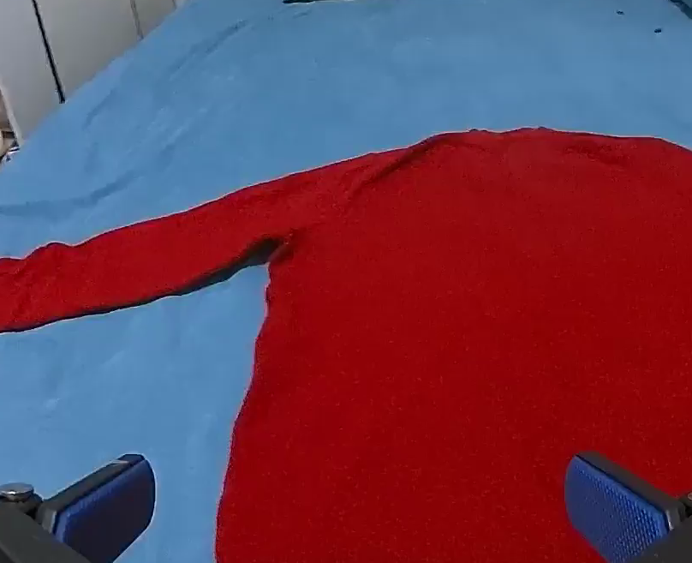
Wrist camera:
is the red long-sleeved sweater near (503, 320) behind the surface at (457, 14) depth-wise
no
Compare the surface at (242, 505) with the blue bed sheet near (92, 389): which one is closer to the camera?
the surface at (242, 505)
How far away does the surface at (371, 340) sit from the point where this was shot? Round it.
41 centimeters
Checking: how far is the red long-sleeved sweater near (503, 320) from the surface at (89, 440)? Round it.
29 centimeters
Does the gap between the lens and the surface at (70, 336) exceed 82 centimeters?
no
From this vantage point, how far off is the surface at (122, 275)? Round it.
54 centimeters
